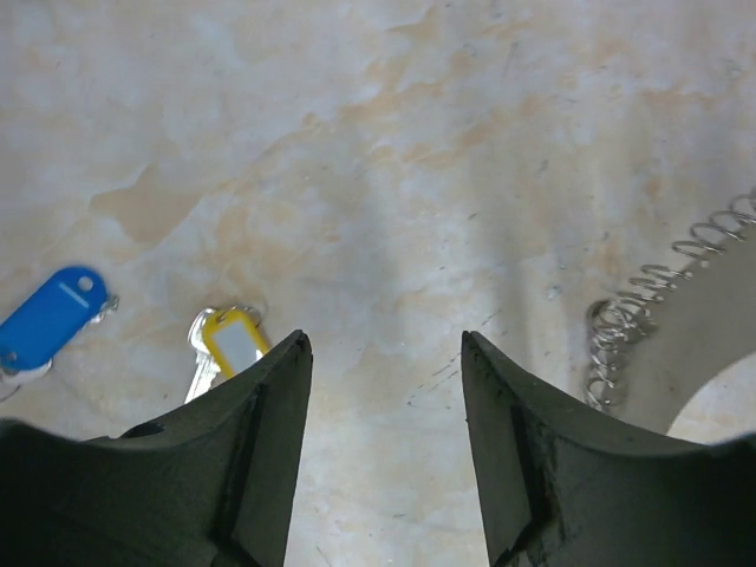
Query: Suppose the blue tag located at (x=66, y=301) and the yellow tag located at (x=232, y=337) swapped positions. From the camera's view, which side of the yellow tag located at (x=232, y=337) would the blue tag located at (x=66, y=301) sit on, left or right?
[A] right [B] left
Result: [A] right
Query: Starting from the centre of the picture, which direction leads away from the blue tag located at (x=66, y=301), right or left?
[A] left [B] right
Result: [B] right
